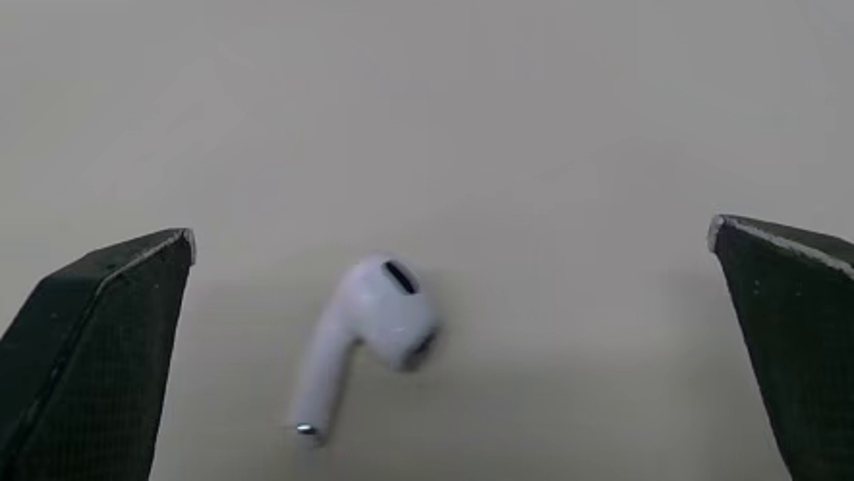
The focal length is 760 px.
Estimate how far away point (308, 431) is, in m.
0.11
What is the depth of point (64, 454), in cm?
6.3
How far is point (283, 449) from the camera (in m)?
0.11
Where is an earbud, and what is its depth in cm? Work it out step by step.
Location: (362, 339)
Edges: (296, 389), (421, 286)
Apparent size = √((421 − 296)² + (389 − 286)²) = 162 px
Physical size ≈ 2.4 cm
Distance = focal length × physical size / apparent size = 760 × 2.4 / 162 = 11.3 cm
